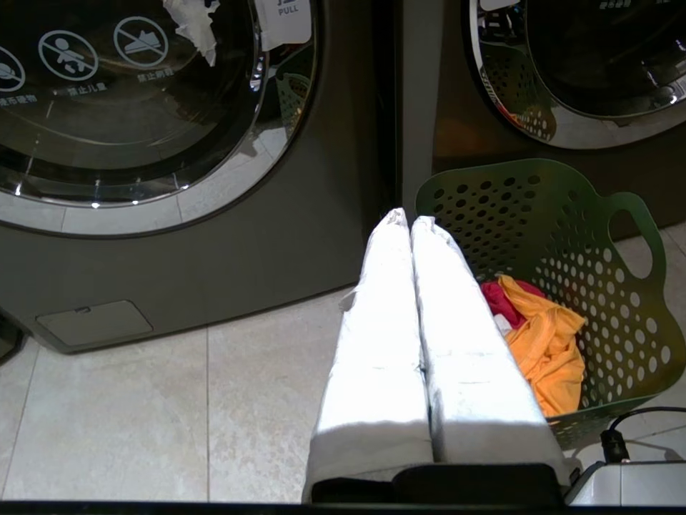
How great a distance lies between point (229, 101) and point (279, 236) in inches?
9.93

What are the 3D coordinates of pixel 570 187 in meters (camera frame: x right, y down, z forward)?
(0.356, -0.111, 0.709)

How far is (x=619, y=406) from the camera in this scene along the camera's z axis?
489mm

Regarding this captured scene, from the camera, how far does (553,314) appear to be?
69.6 cm

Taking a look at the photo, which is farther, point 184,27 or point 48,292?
point 48,292

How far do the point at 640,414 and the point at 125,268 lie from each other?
2.905 feet

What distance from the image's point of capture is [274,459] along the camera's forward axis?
76.5cm

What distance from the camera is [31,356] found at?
0.928 metres

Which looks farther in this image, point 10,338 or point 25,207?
point 10,338

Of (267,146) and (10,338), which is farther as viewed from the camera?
(10,338)

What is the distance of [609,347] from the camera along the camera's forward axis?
2.128ft

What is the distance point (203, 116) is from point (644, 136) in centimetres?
67.4

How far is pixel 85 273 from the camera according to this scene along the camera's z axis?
747mm

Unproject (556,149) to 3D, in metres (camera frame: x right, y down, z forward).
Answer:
(0.340, -0.173, 0.724)

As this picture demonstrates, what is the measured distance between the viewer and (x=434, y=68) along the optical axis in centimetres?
60.5

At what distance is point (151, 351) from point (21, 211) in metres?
0.379

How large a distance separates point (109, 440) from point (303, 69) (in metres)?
0.690

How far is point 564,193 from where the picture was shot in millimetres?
724

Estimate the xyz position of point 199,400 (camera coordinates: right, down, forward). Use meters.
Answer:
(-0.256, 0.255, 0.843)

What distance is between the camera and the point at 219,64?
1.835 feet

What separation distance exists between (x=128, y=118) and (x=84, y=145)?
0.228ft
